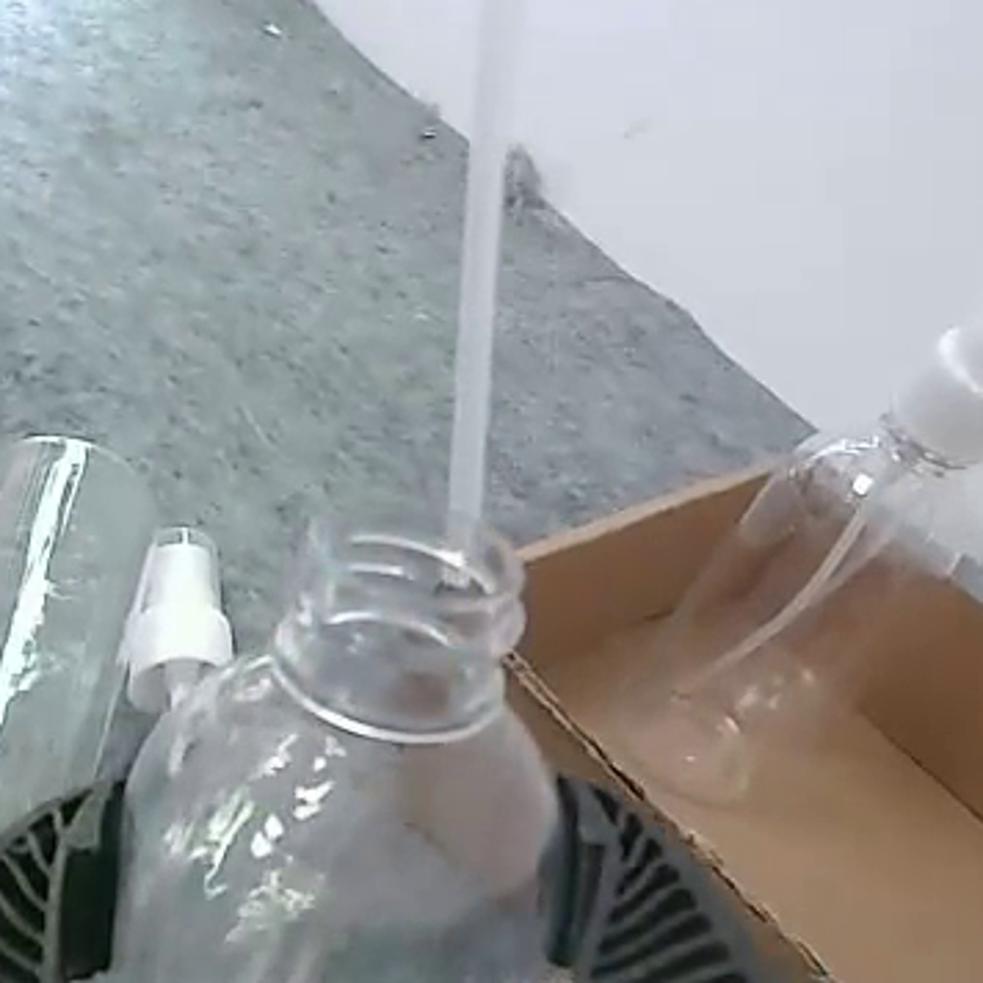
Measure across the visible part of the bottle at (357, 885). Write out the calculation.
True span ≈ 4.1 cm
Edges: (127, 853), (542, 912)
Span in the image = √((542 - 127)² + (912 - 853)²) = 419 px
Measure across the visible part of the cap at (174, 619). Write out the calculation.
True span ≈ 2.2 cm
Edges: (131, 619), (227, 619)
Span in the image = 227 - 131 = 96 px
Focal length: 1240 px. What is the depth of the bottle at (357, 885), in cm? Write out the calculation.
Distance from the camera = focal length · true span / span in the image = 1240 · 4.1 / 419 = 12.1 cm
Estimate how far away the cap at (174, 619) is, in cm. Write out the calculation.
Distance from the camera = focal length · true span / span in the image = 1240 · 2.2 / 96 = 28.4 cm
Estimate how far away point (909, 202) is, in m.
0.458
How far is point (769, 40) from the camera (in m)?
0.481
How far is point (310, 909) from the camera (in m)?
0.117
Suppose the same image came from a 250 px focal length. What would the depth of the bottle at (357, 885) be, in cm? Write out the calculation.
Distance from the camera = focal length · true span / span in the image = 250 · 4.1 / 419 = 2.4 cm
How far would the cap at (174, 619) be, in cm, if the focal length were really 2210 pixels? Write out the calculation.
Distance from the camera = focal length · true span / span in the image = 2210 · 2.2 / 96 = 50.6 cm
